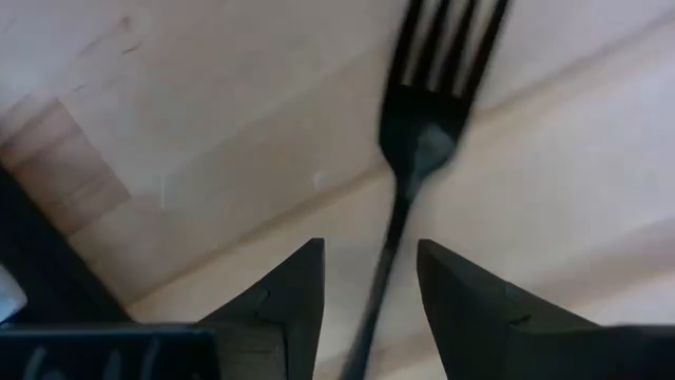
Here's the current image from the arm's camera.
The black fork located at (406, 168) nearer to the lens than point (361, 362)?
yes
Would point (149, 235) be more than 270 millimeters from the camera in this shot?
no
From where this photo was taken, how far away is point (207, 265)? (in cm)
12.5 centimeters.
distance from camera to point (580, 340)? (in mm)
I'd say 43 millimeters.
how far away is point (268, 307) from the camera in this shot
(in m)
I'd say 0.063 meters.
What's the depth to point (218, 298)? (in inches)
I'd say 5.1 inches.
